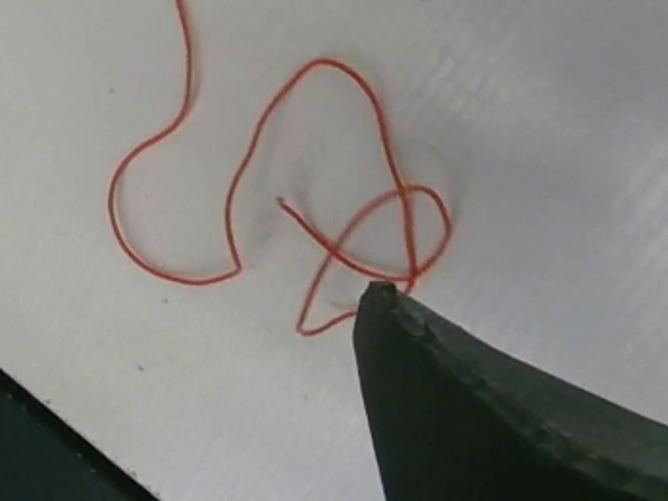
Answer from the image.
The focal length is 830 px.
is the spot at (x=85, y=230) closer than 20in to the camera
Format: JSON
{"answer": true}

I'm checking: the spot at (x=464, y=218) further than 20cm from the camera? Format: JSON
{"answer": true}

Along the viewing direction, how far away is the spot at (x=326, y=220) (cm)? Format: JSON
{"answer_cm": 28.1}

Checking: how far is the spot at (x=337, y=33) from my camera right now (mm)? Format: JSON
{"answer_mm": 268}

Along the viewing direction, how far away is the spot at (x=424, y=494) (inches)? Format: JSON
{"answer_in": 4.6}

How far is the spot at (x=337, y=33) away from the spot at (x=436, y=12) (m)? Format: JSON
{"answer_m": 0.031}

